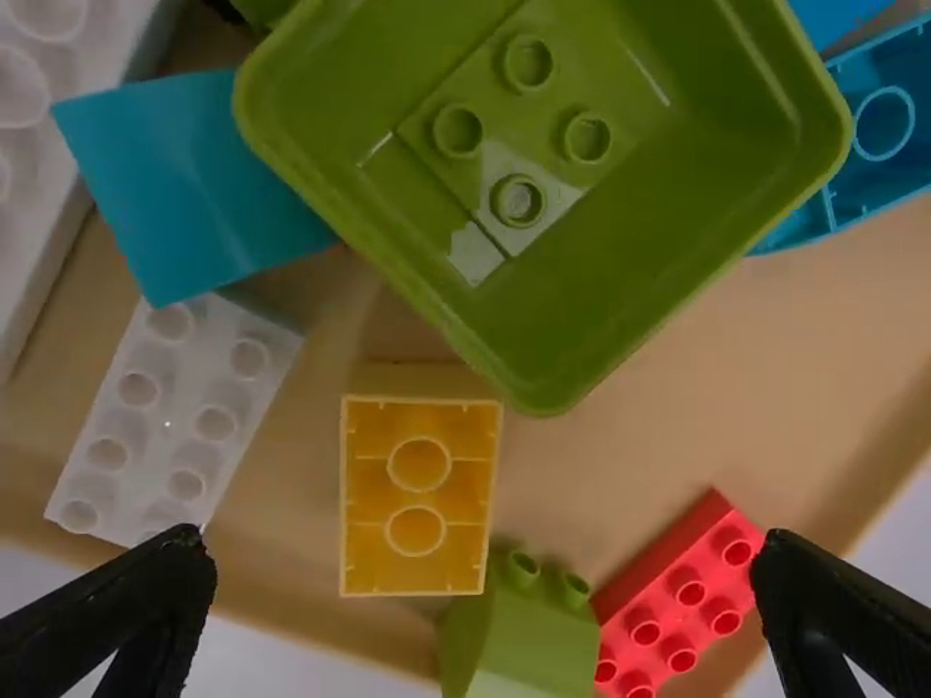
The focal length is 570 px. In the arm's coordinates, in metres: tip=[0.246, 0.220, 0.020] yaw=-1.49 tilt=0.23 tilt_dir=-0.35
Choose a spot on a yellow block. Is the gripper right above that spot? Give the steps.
Yellow block: at (418, 496)
Where the gripper would land: (468, 483)
Offset right in the image ≈ -0.010 m
Offset up in the image ≈ -0.002 m
Image right, in the arm's axes = (cos(yaw), sin(yaw)) = (cos(-1.49), sin(-1.49)) = (0.081, -0.997)
Image up, in the arm's axes = (-sin(yaw), cos(yaw)) = (0.997, 0.081)
Move = offset right · image right + offset up · image up = -0.010 · (0.081, -0.997) + (-0.002) · (0.997, 0.081) = (-0.003, 0.010) m
New position = tip + move = (0.246, 0.220) + (-0.003, 0.010) = (0.243, 0.230) m
Length of the move = √((-0.003)² + 0.010²) = 0.010 m
Lined up (within 0.02 m)? 0.010 < 0.02, so yes
